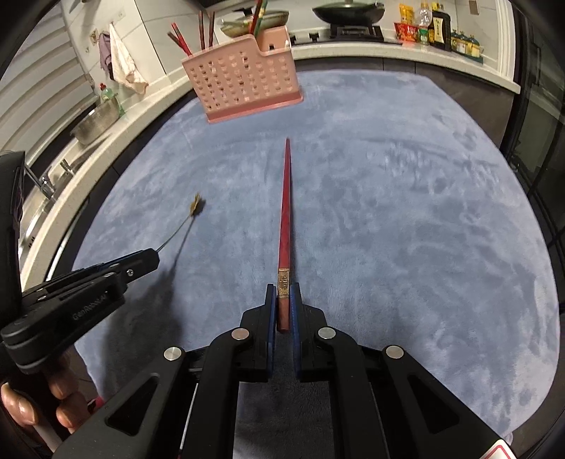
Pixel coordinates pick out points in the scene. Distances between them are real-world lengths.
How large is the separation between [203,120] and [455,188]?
1.495 feet

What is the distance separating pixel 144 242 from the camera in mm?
228

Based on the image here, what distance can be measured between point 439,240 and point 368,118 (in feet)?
0.696

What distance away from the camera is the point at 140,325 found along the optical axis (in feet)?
0.552

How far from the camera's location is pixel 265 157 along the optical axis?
0.844 feet

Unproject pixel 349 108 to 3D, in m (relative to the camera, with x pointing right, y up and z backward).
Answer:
(0.103, 0.205, -0.293)

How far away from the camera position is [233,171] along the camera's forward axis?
256 millimetres

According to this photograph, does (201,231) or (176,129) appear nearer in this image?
(201,231)

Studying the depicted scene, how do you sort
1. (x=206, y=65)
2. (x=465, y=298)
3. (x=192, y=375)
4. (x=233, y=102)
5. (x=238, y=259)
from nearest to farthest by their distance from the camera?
(x=192, y=375) → (x=465, y=298) → (x=238, y=259) → (x=206, y=65) → (x=233, y=102)

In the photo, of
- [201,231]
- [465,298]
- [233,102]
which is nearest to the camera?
[465,298]

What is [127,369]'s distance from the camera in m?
0.144

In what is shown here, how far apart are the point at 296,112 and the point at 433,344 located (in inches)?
13.95

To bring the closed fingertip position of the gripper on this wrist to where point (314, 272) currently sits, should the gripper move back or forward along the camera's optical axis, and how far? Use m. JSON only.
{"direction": "forward", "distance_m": 0.033}

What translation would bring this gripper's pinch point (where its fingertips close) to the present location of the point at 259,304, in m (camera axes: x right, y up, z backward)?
(-0.019, -0.014, -0.029)

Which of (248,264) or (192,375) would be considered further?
(248,264)

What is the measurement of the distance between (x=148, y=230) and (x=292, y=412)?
0.818 feet

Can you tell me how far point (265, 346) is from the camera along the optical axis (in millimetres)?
73

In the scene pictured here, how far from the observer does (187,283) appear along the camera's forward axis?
183 mm

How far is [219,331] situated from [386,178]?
20.6cm

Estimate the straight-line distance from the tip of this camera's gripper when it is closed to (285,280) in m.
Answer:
0.011

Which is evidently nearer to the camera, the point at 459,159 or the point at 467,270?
the point at 467,270

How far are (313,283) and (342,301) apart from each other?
0.084 ft

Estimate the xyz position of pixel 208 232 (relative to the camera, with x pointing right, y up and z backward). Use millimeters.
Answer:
(-75, 5, -210)

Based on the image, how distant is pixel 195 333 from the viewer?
15.5cm

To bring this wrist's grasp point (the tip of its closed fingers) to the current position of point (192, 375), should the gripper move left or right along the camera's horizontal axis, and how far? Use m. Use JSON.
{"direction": "left", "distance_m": 0.033}

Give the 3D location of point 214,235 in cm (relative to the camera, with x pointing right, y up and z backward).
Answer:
(-6.7, 0.2, -20.6)

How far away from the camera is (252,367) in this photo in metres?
0.064
